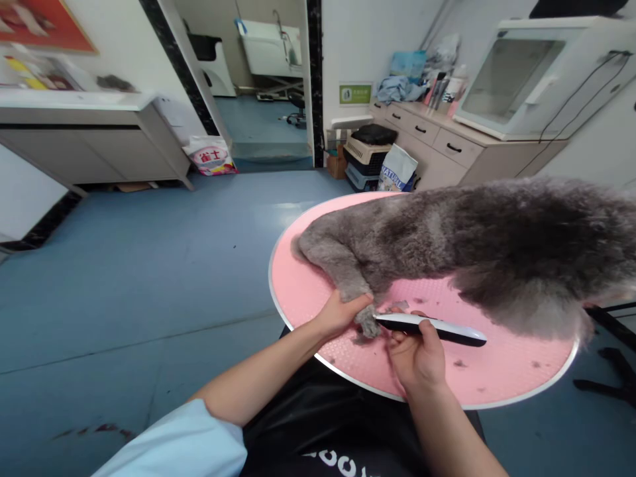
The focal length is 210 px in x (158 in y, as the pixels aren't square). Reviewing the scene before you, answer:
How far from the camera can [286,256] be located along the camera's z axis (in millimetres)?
506

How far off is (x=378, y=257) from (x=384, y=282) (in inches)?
2.57

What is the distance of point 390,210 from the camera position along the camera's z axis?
0.978ft

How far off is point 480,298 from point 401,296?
0.756ft

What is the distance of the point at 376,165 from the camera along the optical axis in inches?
68.59

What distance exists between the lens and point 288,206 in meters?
2.100

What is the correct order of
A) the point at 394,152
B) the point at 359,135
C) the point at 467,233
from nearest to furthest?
the point at 467,233 → the point at 394,152 → the point at 359,135

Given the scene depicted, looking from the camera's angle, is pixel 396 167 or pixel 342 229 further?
pixel 396 167

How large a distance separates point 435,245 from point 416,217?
2.15 inches

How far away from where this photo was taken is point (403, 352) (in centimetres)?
28.5

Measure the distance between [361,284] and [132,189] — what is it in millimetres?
2517

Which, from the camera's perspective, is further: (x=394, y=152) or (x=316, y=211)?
(x=394, y=152)

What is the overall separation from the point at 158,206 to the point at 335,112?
6.277ft

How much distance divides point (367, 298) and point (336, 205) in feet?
1.260

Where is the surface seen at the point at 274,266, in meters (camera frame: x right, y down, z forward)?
(-0.096, 0.087, 0.499)

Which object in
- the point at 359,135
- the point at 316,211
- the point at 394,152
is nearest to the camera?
the point at 316,211

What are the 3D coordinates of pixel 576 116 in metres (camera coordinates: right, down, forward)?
(1.240, -0.783, 0.817)

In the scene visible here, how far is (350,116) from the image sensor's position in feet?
6.478

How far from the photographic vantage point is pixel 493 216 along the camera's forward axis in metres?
0.179

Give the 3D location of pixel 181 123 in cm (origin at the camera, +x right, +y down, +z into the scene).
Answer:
(-108.1, -124.4, 194.5)

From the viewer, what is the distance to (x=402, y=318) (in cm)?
28.3

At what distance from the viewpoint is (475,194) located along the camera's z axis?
20.3cm

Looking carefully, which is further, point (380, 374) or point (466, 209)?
point (380, 374)
